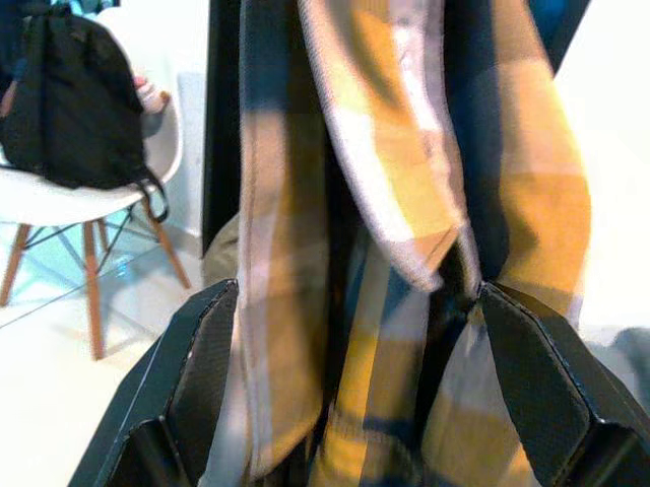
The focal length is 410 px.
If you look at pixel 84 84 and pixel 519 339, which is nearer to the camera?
pixel 519 339

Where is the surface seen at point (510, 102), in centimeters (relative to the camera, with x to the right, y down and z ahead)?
(5.1, -3.7, 11.2)

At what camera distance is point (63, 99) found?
861mm

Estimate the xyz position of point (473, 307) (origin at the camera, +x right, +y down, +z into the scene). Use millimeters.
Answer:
(39, 18, 106)

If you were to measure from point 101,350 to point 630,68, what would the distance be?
1.285m

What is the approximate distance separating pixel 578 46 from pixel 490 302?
0.887 metres

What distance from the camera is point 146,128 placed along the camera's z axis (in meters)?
0.994

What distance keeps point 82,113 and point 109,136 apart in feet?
0.220

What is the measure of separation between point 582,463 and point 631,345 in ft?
3.267

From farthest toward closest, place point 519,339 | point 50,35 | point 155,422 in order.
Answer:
point 50,35, point 519,339, point 155,422

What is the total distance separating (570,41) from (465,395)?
2.846ft

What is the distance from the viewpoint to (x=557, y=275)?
0.106 metres

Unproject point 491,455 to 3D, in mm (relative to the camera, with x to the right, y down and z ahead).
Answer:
(45, 58, 109)

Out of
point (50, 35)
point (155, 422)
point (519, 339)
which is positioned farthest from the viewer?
point (50, 35)

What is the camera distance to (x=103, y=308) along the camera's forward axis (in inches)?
43.78

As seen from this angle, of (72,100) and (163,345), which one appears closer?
(163,345)

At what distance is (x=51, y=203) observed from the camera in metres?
0.858

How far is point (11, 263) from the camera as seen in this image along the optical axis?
3.318 ft

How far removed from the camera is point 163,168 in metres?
0.991

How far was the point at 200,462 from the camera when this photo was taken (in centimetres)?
8.3

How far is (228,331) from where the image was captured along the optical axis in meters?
0.101

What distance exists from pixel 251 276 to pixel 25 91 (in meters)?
1.017

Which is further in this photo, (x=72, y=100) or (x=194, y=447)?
(x=72, y=100)
